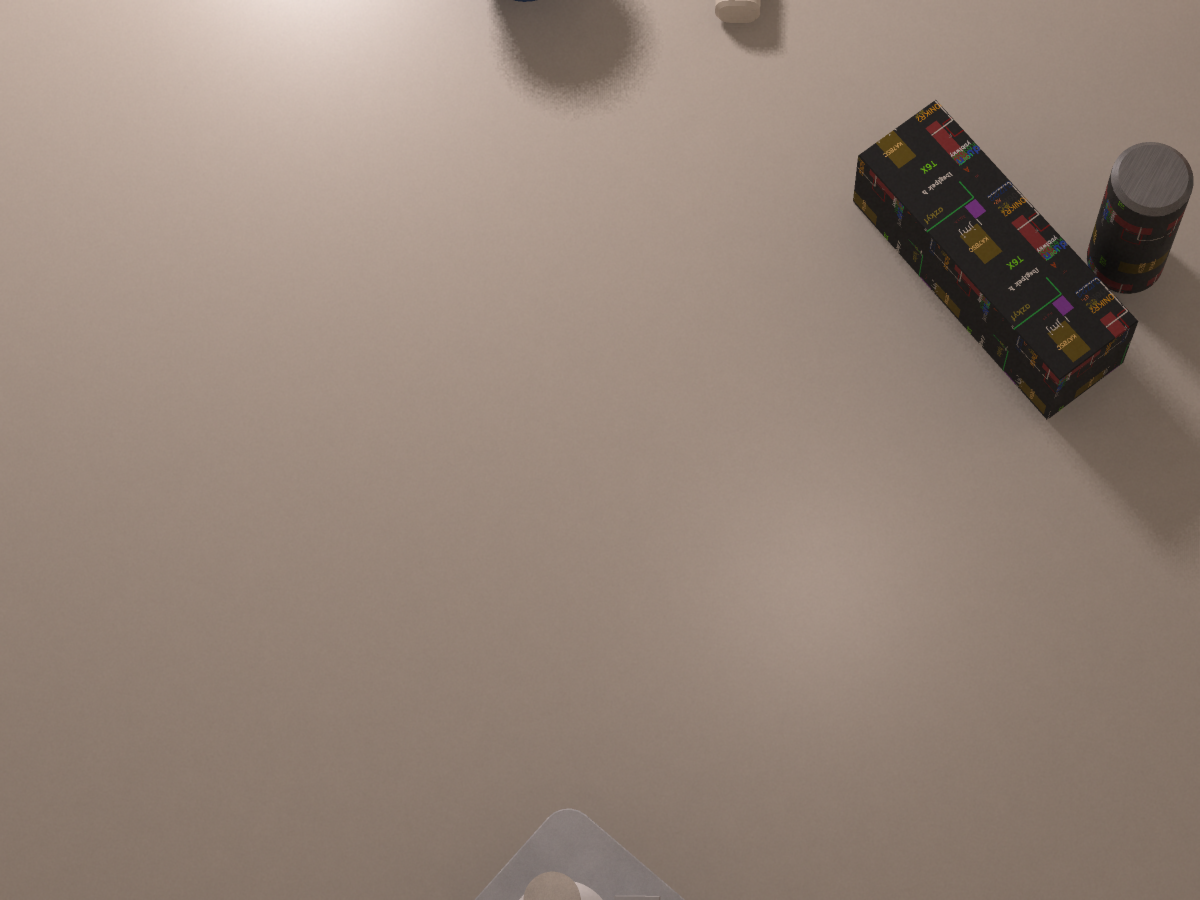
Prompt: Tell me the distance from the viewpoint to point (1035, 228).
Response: 1.89 metres

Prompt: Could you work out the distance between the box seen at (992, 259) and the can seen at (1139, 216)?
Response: 0.10 metres

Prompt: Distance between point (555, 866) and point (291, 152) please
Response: 0.57 metres

